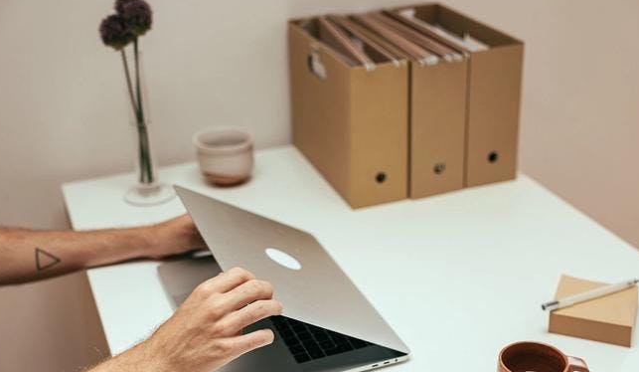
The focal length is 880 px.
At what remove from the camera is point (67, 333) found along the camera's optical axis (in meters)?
2.03

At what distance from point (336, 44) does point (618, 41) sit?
0.85 meters

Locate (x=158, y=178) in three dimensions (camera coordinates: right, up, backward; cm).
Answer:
(-32, 2, -178)

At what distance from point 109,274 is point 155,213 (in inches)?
9.1

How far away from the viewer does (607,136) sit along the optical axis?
2336 millimetres

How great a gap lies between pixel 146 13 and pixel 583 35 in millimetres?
1140

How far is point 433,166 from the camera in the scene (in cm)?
171

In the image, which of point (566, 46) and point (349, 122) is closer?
point (349, 122)

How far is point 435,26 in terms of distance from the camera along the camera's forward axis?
6.51 feet

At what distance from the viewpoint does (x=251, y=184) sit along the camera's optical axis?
1807 mm

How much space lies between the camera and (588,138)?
2310 millimetres

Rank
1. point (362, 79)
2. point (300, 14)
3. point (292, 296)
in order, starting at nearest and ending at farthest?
point (292, 296)
point (362, 79)
point (300, 14)

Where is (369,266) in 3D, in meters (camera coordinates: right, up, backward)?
(0.08, -0.13, -1.49)

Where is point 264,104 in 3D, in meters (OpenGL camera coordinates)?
(-0.12, 0.18, -1.96)

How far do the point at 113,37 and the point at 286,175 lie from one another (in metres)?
0.46

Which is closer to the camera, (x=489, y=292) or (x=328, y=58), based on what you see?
(x=489, y=292)

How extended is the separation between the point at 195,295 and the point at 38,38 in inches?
32.1

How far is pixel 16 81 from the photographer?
1766mm

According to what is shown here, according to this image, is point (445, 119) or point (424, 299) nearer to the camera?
point (424, 299)

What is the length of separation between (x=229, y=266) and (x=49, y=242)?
0.46m

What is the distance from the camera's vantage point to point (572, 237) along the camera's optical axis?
155 cm

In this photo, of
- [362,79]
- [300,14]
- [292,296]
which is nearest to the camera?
[292,296]

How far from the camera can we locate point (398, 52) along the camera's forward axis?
168 centimetres
